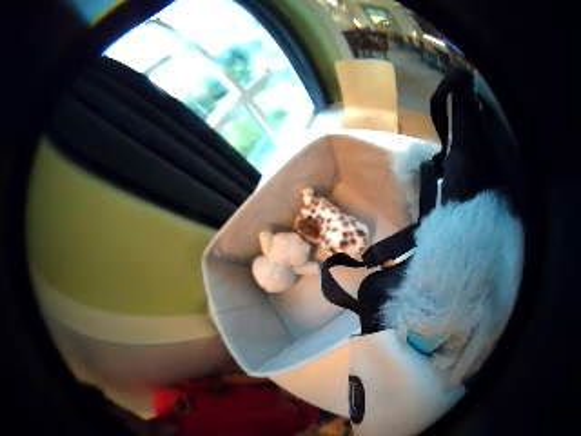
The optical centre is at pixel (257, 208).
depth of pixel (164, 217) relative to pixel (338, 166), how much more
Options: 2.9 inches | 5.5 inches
2.9 inches
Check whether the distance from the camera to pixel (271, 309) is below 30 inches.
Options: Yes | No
Yes
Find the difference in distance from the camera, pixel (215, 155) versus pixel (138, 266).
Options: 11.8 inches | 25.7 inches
11.8 inches
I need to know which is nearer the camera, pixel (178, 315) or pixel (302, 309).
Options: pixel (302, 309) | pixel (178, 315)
pixel (302, 309)
